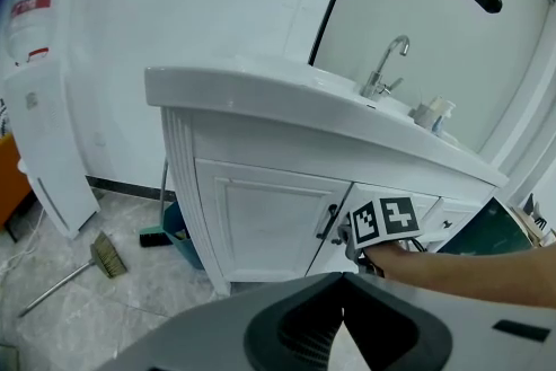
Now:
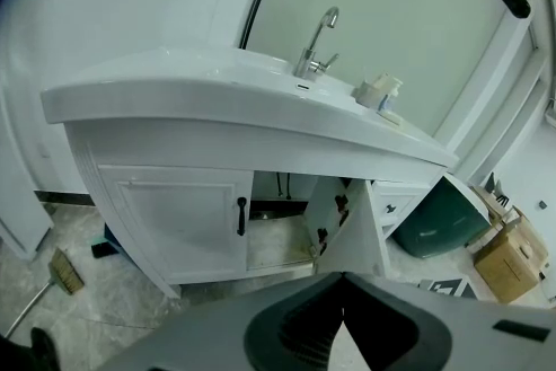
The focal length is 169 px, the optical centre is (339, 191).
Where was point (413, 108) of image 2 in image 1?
[459, 128]
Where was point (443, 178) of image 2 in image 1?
[493, 198]
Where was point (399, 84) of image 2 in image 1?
[452, 106]
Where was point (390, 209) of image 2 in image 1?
[447, 224]
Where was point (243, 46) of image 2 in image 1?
[311, 64]
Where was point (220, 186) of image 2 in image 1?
[316, 193]
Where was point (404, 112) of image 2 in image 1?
[451, 131]
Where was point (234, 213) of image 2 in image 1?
[322, 219]
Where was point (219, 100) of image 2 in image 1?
[352, 120]
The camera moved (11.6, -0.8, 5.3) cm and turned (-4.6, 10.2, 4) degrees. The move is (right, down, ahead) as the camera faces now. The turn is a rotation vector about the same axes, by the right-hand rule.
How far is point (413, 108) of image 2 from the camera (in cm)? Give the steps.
In image 1: (459, 128)
Lens distortion: too large to triangulate
Estimated depth ≈ 109.8 cm
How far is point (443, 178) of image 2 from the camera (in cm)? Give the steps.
In image 1: (493, 198)
Lens distortion: too large to triangulate
Estimated depth ≈ 75.3 cm
